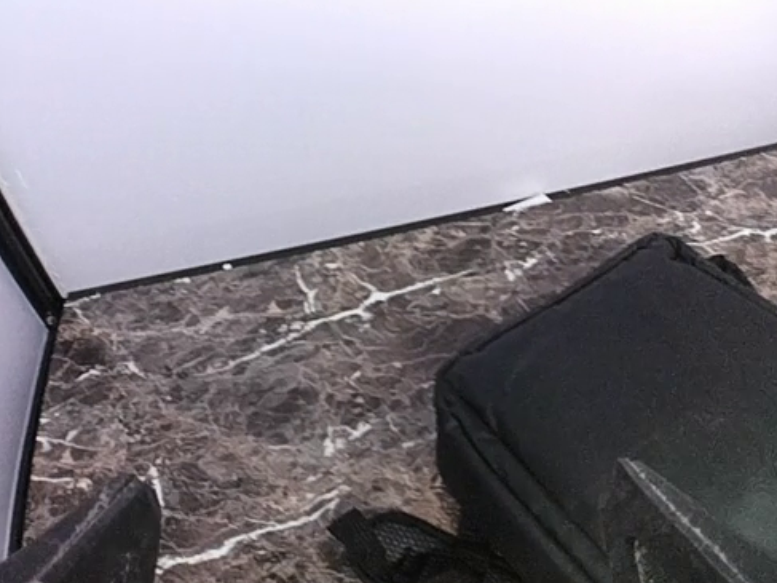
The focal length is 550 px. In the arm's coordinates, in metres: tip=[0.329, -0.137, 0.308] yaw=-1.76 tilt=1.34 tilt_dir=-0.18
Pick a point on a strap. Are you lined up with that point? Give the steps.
Strap: at (415, 550)
Going straight down, the gripper lands: below the image
Offset right in the image ≈ 0.005 m
Offset up in the image ≈ 0.080 m
Image right, in the arm's axes = (cos(yaw), sin(yaw)) = (cos(-1.76), sin(-1.76)) = (-0.188, -0.982)
Image up, in the arm's axes = (-sin(yaw), cos(yaw)) = (0.982, -0.188)
Move = offset right × image right + offset up × image up = 0.005 × (-0.188, -0.982) + 0.080 × (0.982, -0.188) = (0.078, -0.020) m
Target = tip + move = (0.329, -0.137) + (0.078, -0.020) = (0.407, -0.157) m
Length of the move = √(0.078² + (-0.020)²) = 0.081 m
Lined up (within 0.02 m)? 0.081 ≥ 0.02, so no
